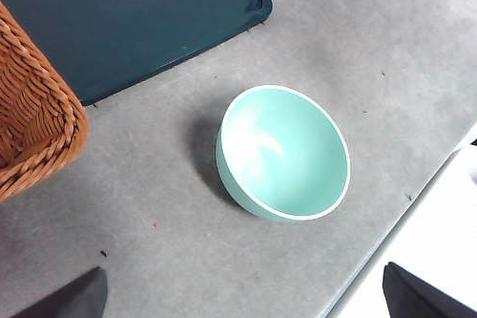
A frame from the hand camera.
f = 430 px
in-plane offset from the gripper axis to the brown wicker basket at x=17, y=118: left 15.9 cm, up 0.0 cm
the brown wicker basket at x=17, y=118 forward distance from tips along the gripper's pointing direction: 19.0 cm
